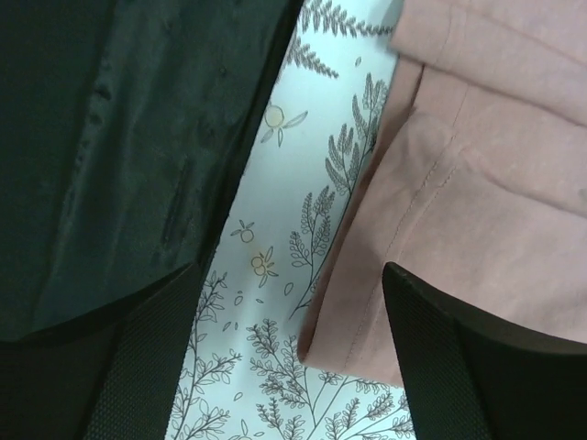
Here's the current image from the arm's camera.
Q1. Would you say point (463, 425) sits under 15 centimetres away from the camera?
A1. yep

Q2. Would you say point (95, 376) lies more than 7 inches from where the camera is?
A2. nope

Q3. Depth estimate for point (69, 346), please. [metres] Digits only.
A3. 0.065

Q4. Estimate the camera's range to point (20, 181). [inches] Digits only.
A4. 6.0

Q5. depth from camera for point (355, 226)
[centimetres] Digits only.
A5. 15.4

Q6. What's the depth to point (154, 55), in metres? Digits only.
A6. 0.143

